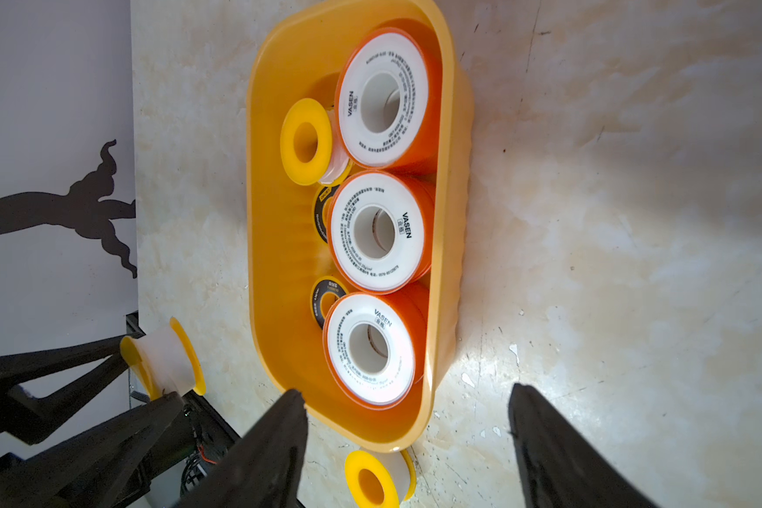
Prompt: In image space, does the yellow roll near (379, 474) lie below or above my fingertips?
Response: below

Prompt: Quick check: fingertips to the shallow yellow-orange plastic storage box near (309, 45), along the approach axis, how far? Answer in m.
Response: 0.171 m

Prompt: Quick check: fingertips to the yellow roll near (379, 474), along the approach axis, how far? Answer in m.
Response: 0.068 m

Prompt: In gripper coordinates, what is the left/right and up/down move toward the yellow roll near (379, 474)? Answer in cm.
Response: left by 2.5 cm, down by 17.4 cm

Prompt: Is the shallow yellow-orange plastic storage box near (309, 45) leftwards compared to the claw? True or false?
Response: true

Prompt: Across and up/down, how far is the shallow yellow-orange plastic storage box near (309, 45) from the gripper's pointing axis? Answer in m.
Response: left by 0.070 m, up by 0.108 m

